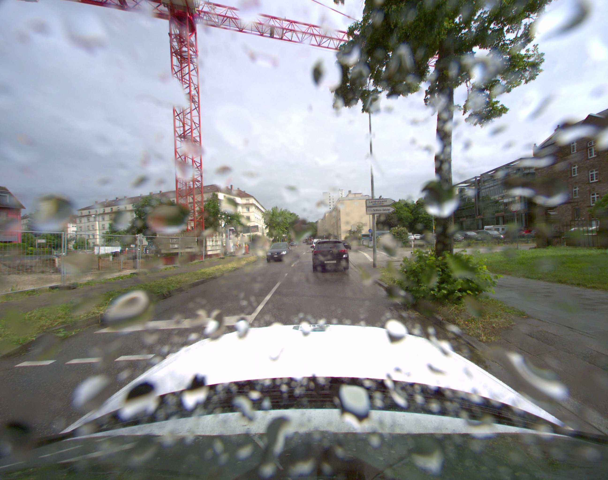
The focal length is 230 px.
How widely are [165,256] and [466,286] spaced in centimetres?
2582

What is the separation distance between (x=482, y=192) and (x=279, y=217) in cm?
5625

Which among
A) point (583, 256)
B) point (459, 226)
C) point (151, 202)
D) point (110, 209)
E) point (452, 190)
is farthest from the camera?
point (110, 209)

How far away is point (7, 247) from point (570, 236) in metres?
63.8

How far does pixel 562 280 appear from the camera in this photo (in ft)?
19.2

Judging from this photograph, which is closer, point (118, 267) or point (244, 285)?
point (244, 285)

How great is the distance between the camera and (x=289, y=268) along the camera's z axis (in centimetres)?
1252

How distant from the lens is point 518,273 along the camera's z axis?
7.11 metres

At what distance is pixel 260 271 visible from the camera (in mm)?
12098

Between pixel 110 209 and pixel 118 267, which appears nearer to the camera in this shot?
pixel 118 267

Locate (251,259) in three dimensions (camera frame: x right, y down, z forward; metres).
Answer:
(-4.91, 1.79, 19.57)

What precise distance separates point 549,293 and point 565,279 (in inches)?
67.4

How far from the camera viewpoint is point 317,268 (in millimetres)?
10538

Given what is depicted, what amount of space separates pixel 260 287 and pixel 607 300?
25.8 feet

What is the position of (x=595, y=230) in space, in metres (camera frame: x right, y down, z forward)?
(15.45, -0.45, 12.25)

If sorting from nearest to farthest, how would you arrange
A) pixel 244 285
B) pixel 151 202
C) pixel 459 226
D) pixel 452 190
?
pixel 452 190 → pixel 244 285 → pixel 151 202 → pixel 459 226

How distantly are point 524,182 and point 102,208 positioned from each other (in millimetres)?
122959

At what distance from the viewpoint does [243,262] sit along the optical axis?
1656 centimetres

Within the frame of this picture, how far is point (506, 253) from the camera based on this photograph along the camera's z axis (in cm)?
1212

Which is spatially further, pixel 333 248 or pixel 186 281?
pixel 333 248

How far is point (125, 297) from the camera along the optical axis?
20.8 ft

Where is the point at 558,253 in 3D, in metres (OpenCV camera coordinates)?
(11.70, 0.66, 10.65)

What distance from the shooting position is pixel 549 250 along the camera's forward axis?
1181 centimetres
